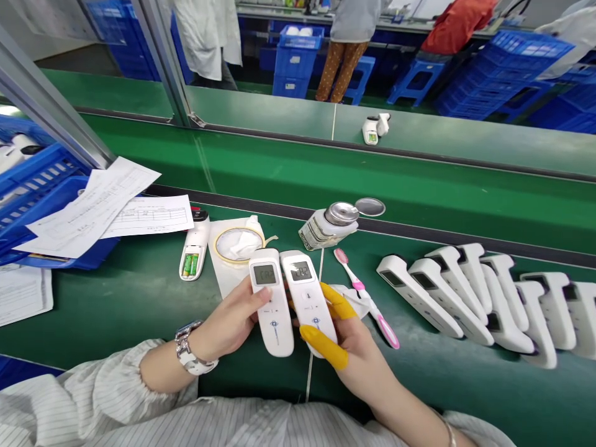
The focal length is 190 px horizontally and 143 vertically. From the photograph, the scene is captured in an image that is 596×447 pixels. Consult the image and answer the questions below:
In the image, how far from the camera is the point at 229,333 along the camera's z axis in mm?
178

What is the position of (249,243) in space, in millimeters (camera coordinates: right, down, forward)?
(-88, 48, 337)

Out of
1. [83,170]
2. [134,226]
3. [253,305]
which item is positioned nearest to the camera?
[253,305]

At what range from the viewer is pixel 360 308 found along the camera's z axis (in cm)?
30.6

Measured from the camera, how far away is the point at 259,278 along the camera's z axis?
223 mm

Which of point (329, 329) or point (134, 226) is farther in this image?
point (134, 226)

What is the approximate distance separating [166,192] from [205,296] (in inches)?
11.29

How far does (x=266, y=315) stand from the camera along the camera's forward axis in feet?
0.70

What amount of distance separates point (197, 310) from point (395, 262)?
12.53 inches

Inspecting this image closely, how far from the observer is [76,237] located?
0.22 meters

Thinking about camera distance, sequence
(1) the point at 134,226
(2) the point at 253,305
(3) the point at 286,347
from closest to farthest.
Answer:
(2) the point at 253,305, (3) the point at 286,347, (1) the point at 134,226

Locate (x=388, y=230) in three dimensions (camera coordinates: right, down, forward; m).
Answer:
(0.163, 0.016, 0.403)

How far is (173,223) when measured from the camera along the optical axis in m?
0.29

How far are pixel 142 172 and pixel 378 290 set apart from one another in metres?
0.48

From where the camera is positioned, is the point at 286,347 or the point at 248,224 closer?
the point at 286,347

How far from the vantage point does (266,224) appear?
1.217 feet

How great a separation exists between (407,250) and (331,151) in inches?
15.14

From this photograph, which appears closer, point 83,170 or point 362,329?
point 362,329

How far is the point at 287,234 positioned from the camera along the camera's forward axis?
36.2 centimetres

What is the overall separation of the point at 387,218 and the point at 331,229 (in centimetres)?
22.8

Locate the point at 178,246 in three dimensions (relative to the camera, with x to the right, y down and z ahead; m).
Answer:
(-0.213, 0.055, 0.312)

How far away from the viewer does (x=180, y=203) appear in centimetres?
31.1

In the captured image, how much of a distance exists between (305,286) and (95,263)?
32.4cm
